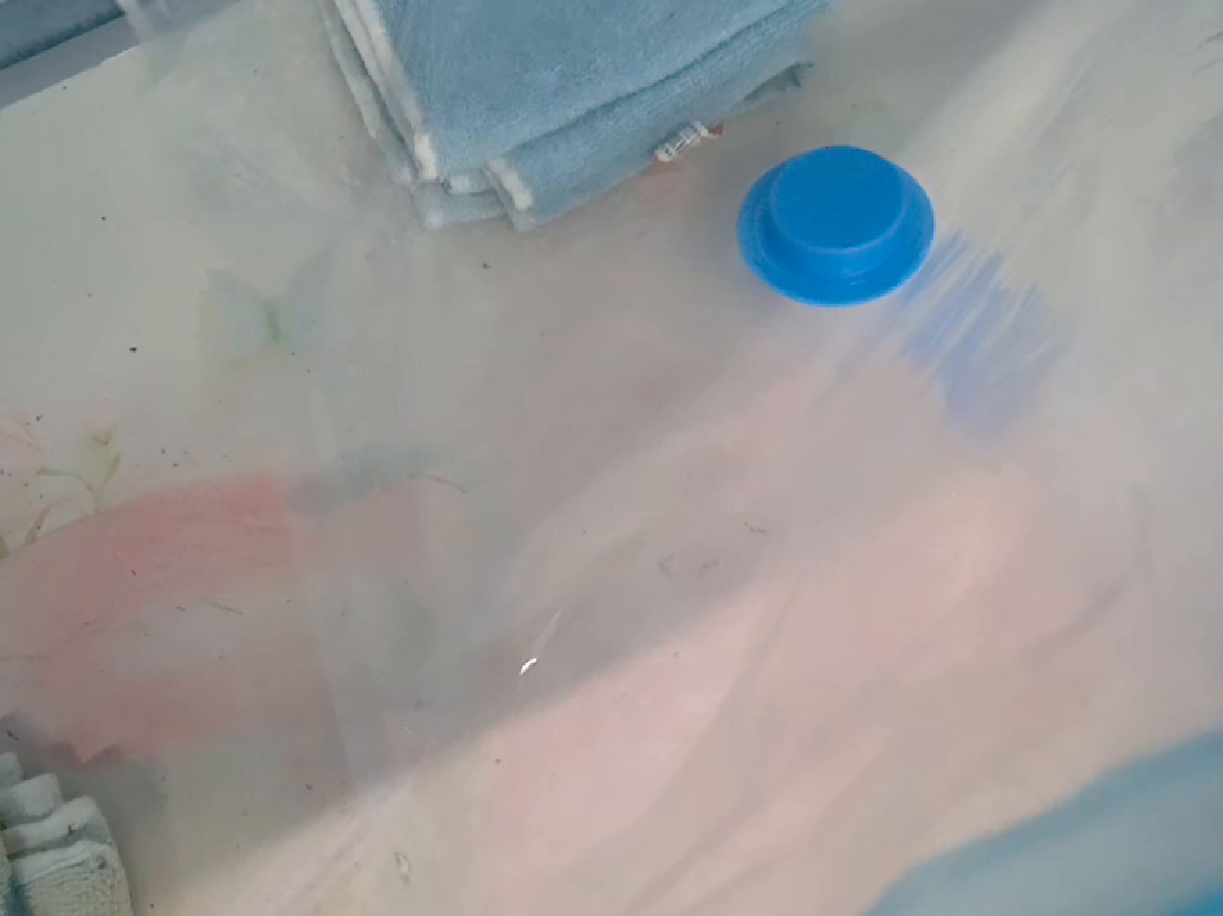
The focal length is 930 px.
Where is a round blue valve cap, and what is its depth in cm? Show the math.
Position in the image: (834, 221)
Opposite edges: (739, 225), (933, 225)
Span in the image = 933 − 739 = 194 px
Real span ≈ 5.8 cm
Distance = focal length × real span / span in the image = 930 × 5.8 / 194 = 27.8 cm
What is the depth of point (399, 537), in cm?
27.2
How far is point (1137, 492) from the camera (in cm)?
26.8
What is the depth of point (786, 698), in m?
0.26
